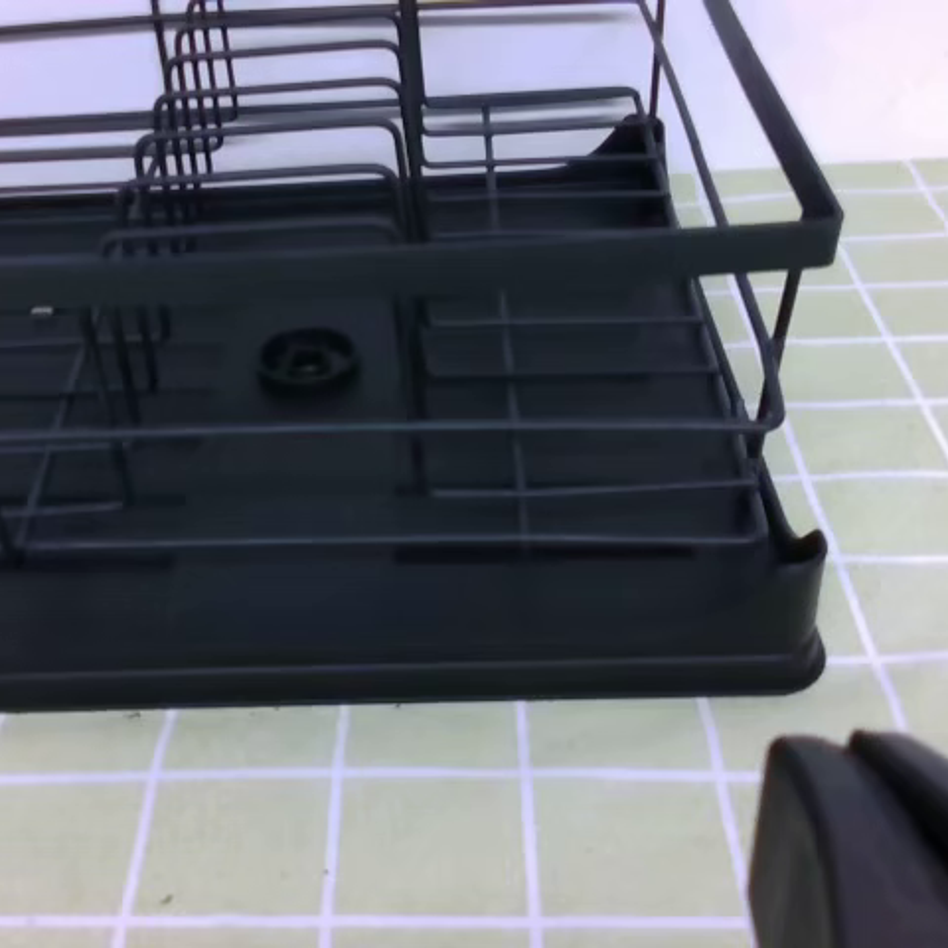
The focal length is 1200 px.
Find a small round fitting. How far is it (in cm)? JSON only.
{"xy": [309, 362], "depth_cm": 43.3}
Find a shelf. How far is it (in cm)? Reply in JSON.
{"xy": [237, 652], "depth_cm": 32.7}
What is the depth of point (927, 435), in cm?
39.3
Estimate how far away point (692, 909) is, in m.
0.273
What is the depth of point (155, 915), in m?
0.280
